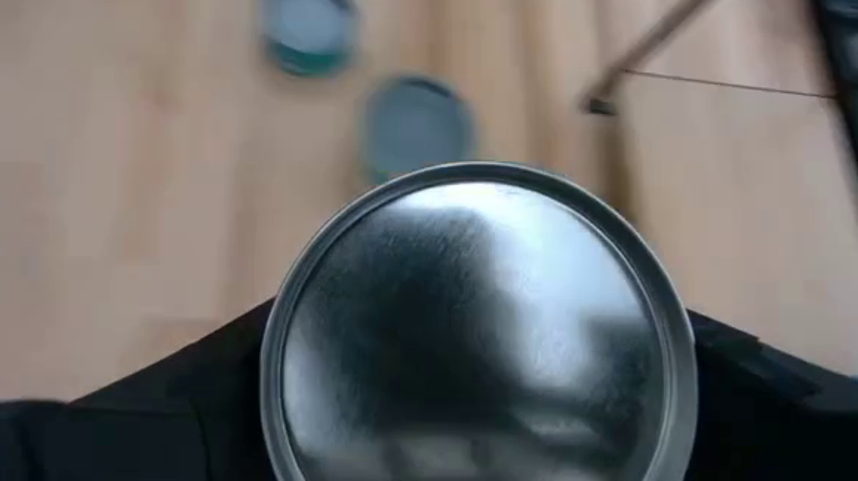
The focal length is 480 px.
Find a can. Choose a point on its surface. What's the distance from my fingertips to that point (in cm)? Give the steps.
Where the fingertips would meet: at (467, 300), depth ~ 10.9 cm
Can: at (477, 354), depth ~ 7.0 cm
Forward = object depth - fingertip depth = 7.0 - 10.9 = -3.9 cm
Right of the fingertips ~ -0.2 cm
Down from the fingertips ~ 0.1 cm
Distance = sqrt(forward**2 + right**2 + down**2) = sqrt((-3.9)**2 + (-0.2)**2 + 0.1**2) = 3.9 cm
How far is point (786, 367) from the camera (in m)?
0.07
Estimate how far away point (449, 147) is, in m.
0.26
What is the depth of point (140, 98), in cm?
30.6
